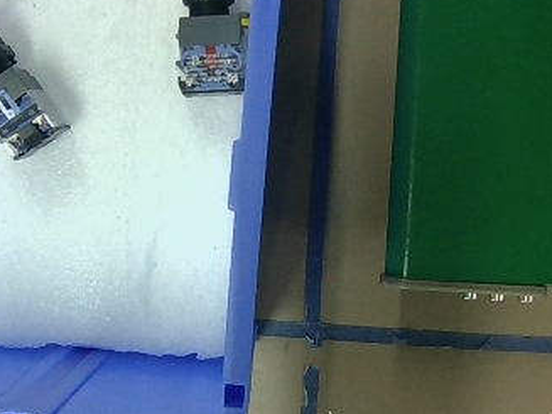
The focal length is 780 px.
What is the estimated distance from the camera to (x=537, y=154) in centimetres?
39.4

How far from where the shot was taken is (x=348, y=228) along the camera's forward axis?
1.526 ft

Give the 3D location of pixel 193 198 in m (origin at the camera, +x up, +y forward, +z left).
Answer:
(0.005, 0.436, 0.046)

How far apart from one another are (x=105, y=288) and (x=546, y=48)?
26.4cm

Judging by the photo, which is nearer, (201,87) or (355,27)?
(201,87)

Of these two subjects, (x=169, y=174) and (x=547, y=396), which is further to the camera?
(x=547, y=396)

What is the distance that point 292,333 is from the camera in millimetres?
468

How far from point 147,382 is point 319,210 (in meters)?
0.144

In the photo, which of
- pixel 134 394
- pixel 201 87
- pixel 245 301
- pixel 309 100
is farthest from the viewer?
pixel 309 100

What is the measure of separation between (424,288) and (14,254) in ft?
0.747

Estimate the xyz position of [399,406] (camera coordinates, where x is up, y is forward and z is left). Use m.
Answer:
(-0.120, 0.469, -0.074)

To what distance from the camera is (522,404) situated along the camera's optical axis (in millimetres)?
469

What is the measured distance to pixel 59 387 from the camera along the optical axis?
1.235ft

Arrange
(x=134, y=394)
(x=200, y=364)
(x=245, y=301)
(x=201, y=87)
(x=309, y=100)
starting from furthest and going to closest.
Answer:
1. (x=309, y=100)
2. (x=200, y=364)
3. (x=201, y=87)
4. (x=134, y=394)
5. (x=245, y=301)

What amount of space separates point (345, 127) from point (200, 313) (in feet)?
0.452

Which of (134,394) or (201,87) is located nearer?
(134,394)

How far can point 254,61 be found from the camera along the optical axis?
332 mm

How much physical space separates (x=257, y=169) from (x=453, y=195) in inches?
4.56

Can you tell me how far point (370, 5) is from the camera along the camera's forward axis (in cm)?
46.0

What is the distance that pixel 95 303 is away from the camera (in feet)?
1.436

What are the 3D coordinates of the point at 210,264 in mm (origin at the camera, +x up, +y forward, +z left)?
(-32, 437, 37)

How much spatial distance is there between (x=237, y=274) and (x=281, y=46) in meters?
0.178

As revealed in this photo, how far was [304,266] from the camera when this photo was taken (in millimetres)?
466
